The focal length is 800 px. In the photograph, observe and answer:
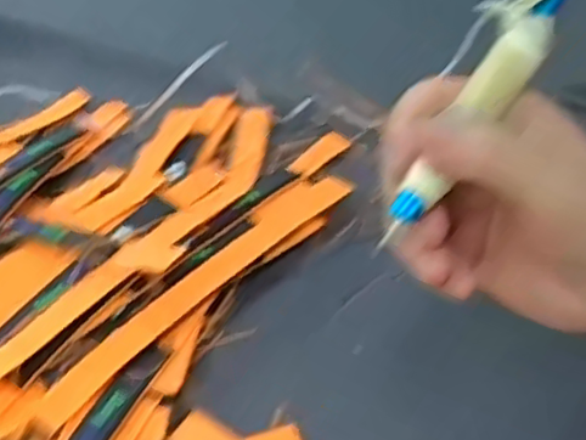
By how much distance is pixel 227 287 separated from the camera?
1.446 ft

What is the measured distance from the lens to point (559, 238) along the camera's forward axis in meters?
0.295

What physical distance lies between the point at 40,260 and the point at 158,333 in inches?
3.43

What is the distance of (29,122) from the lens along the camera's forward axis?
0.566m

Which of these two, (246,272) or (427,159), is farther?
(246,272)

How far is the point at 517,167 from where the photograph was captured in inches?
11.24

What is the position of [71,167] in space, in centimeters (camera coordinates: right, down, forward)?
(-14.6, -3.5, 52.2)

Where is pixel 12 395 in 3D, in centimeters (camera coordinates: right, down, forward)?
(-14.1, 8.8, 39.4)

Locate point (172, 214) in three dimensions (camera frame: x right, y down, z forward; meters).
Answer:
(-0.072, -0.003, 0.471)

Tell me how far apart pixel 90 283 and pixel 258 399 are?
114mm

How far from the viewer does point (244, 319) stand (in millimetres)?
431

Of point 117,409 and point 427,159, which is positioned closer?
point 427,159

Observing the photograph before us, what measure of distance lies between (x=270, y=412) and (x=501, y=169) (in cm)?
17.5

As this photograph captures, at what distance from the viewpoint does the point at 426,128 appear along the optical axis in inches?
11.45

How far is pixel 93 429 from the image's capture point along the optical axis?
1.284ft

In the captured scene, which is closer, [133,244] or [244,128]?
[133,244]

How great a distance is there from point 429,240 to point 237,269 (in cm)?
16.5

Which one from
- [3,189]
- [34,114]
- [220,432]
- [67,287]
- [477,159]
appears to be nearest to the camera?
[477,159]

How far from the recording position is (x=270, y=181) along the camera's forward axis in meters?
0.497

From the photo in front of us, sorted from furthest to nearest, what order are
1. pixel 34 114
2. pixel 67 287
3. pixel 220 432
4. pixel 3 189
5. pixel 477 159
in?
pixel 34 114 > pixel 3 189 > pixel 67 287 > pixel 220 432 > pixel 477 159

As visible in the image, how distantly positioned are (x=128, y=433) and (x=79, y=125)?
0.247 metres

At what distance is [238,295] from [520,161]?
20.1 cm

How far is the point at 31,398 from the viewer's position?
0.395 m
